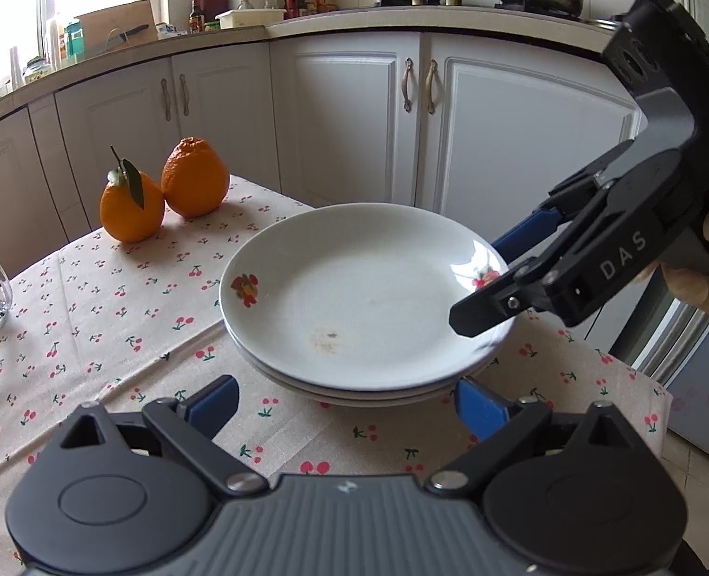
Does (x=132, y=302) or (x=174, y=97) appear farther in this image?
(x=174, y=97)

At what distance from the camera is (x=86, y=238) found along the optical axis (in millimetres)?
349

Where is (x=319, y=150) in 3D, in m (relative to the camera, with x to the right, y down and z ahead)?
(-0.116, -0.468, 1.123)

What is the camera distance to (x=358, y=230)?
0.886 ft

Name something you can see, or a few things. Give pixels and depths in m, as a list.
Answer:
- cherry-print tablecloth (94, 309): 0.247 m

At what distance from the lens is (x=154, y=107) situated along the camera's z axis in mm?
842

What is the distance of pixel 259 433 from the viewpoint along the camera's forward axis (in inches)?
6.83

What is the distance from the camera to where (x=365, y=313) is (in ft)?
0.707

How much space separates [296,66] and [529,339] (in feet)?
3.701

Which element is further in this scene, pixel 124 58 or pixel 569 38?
pixel 124 58

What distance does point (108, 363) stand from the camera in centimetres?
20.3

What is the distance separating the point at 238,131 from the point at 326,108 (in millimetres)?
346

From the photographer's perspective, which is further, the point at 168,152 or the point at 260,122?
the point at 260,122

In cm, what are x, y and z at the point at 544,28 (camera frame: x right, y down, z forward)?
(36.2, -49.5, 45.0)

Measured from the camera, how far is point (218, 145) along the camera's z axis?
3.566ft

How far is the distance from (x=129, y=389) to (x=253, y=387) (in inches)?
3.46

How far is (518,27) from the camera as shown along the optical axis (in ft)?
1.586

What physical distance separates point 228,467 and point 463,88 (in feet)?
2.802
